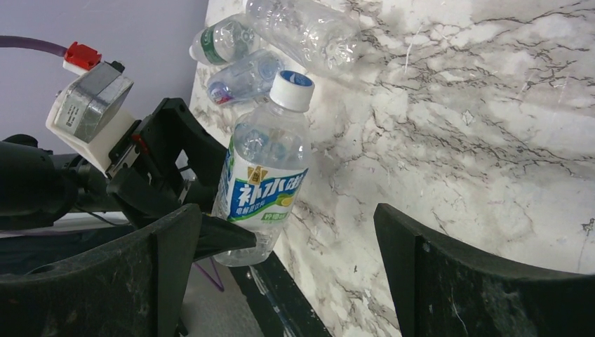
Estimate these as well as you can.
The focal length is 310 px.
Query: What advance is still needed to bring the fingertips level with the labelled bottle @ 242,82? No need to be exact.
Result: The labelled bottle @ 242,82 is 12 inches ahead.
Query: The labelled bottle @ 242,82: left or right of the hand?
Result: Confirmed: left.
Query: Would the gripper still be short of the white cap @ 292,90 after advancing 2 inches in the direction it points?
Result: Yes.
